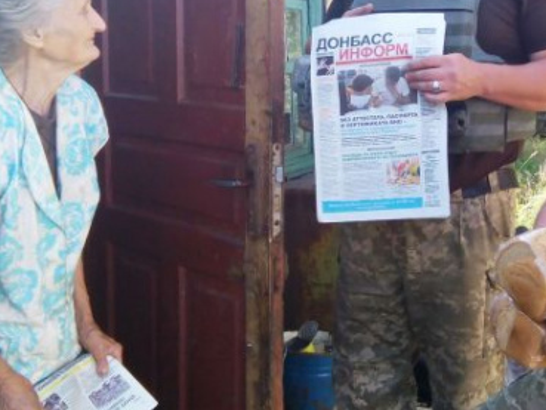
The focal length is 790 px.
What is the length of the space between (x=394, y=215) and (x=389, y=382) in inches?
25.9

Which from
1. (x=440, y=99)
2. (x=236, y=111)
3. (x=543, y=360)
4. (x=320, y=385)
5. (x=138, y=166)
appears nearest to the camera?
(x=543, y=360)

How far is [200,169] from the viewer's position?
2.74 meters

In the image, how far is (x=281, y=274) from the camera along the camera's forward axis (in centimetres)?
252

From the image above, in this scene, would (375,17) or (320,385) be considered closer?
(375,17)

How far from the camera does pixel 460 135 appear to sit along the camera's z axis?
7.19 feet

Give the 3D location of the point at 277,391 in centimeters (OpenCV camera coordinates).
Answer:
(2, 59, 259)

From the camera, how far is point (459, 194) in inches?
91.6

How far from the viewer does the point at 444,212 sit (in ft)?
7.01

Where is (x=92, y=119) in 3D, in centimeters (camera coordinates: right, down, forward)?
(-52, -25, 235)

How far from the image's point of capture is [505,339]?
56.3 inches

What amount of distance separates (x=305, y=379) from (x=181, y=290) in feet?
4.18

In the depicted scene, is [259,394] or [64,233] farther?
[259,394]

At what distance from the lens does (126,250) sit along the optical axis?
3.19 metres

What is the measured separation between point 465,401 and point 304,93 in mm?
1071

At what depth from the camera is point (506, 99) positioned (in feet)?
7.10

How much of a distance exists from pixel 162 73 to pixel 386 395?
53.6 inches

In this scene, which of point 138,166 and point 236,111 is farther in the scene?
point 138,166

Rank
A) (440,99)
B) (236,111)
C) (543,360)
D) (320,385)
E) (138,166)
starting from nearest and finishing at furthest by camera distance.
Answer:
(543,360), (440,99), (236,111), (138,166), (320,385)

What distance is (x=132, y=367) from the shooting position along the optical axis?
3.25 metres

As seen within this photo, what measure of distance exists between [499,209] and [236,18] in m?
1.02

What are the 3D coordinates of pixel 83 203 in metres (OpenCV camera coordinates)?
(-0.51, -0.01, 2.26)

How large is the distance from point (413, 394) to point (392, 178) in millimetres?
823
